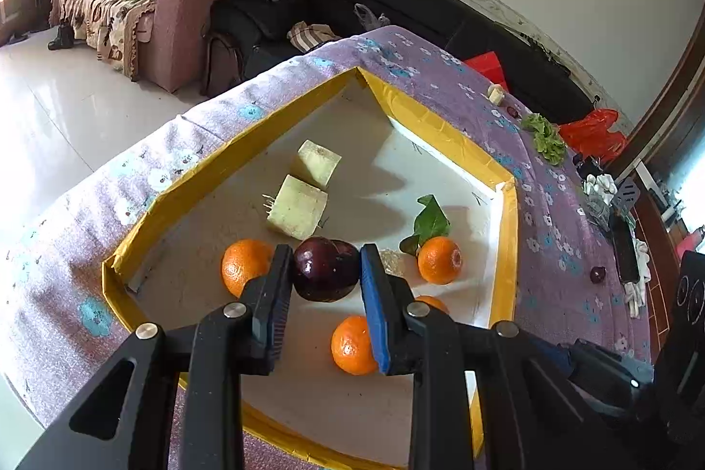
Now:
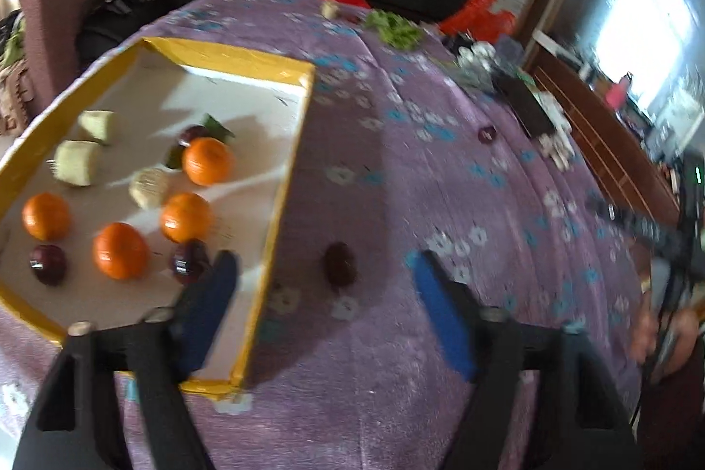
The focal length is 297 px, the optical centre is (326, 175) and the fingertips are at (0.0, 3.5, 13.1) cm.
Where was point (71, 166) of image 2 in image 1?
[297, 214]
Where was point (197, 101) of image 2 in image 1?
[408, 170]
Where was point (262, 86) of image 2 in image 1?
[459, 174]
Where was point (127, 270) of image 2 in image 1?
[374, 371]
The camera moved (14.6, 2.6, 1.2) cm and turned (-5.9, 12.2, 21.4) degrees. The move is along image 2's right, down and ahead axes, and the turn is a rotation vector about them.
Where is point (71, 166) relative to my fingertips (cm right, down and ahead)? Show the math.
In image 1: (297, 214)
Lens distortion: too large to triangulate
Depth ≈ 16.4 cm
Right of the camera ≈ -19.5 cm
Down from the camera ≈ -0.7 cm
Offset = (right, down, depth) − fingertips = (-19.5, -0.7, 16.4) − (0.0, 3.5, 13.1) = (-19.5, -4.2, 3.3) cm
If I closed now, would that point be between the fingertips? no
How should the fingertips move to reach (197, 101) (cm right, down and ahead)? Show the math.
In image 1: (408, 170)
Lens distortion: too large to triangulate
Depth ≈ 29.0 cm
Right of the camera ≈ -13.8 cm
Down from the camera ≈ -7.9 cm
Offset = (right, down, depth) − fingertips = (-13.8, -7.9, 29.0) − (0.0, 3.5, 13.1) = (-13.8, -11.4, 15.9) cm
If I closed now, would that point be between the fingertips? no
